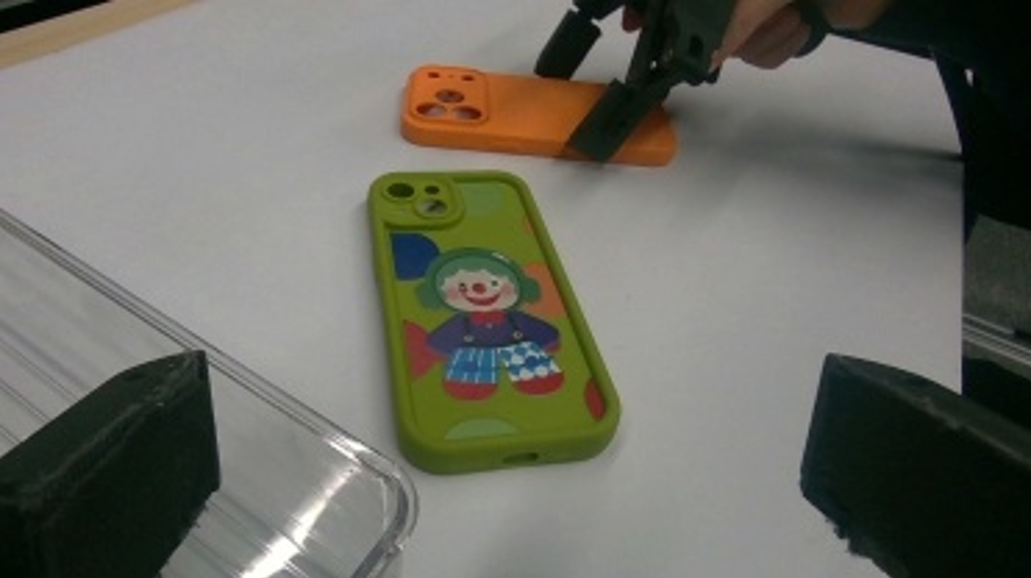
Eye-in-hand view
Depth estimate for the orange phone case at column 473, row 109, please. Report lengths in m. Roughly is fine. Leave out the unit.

0.33

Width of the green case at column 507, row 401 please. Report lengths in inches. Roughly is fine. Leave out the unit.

3

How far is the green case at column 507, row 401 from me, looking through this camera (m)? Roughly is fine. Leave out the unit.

0.20

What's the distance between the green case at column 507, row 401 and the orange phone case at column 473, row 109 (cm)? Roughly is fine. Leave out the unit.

20

